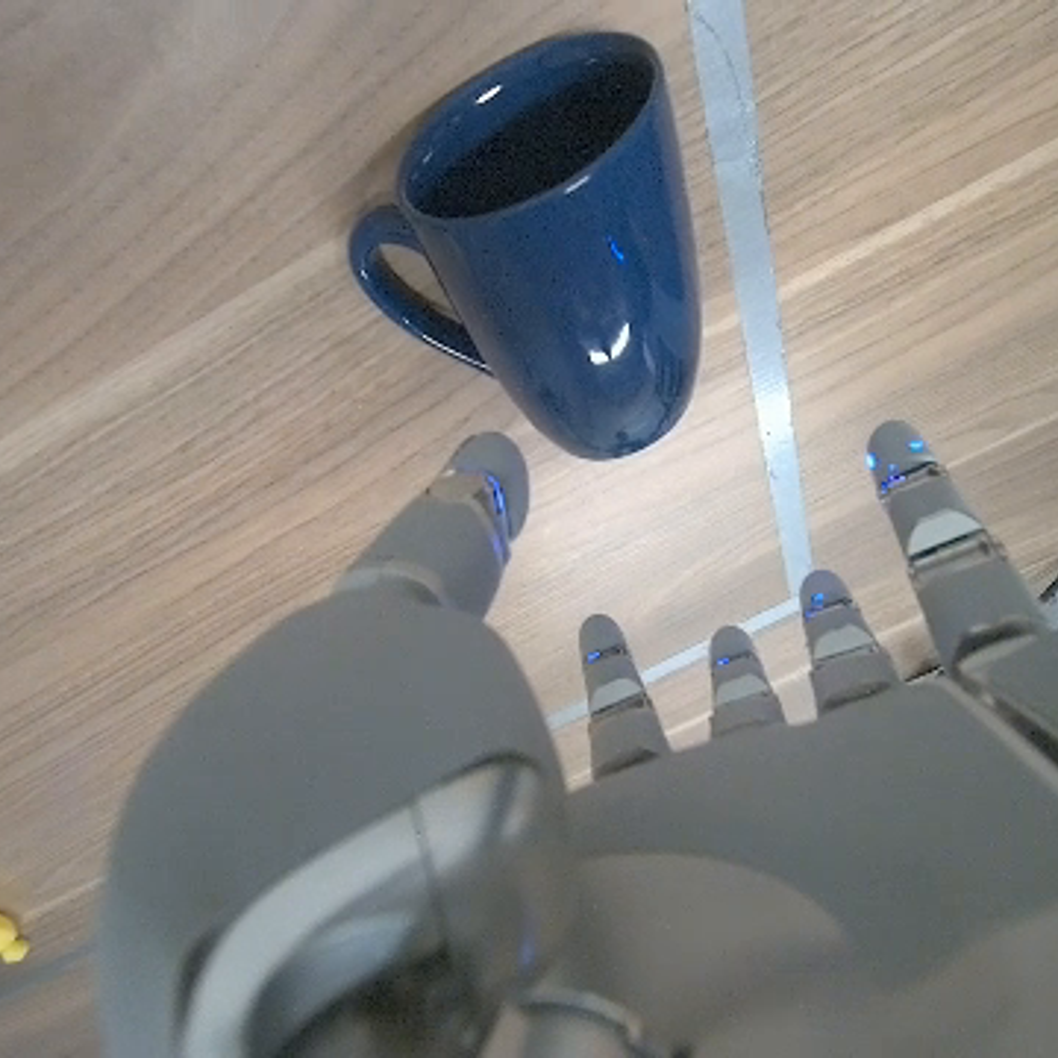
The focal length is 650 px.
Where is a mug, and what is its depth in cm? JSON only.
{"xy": [565, 242], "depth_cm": 17.9}
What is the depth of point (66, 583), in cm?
31.2
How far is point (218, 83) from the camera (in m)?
0.202
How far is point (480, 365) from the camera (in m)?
0.271
